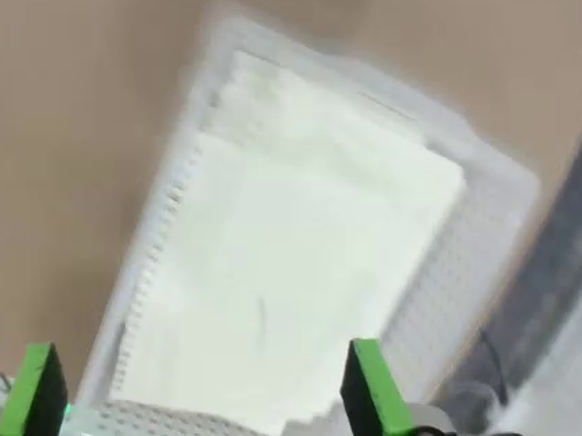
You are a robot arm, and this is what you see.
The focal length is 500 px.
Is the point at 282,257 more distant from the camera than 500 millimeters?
No.
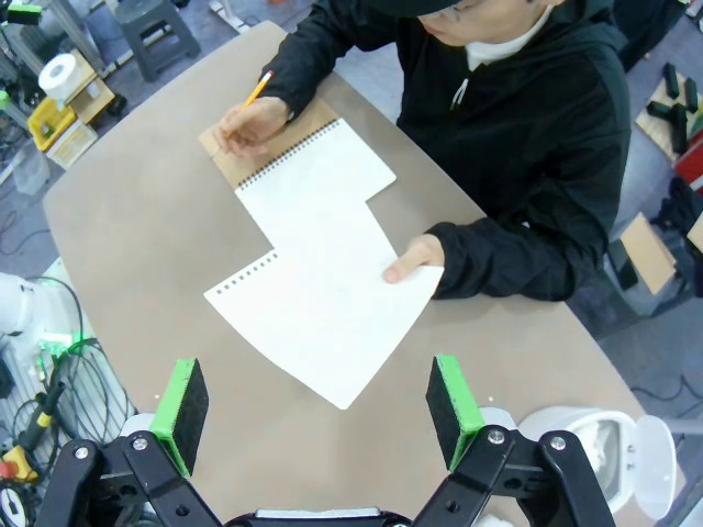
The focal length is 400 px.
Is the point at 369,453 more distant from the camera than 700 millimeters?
No.
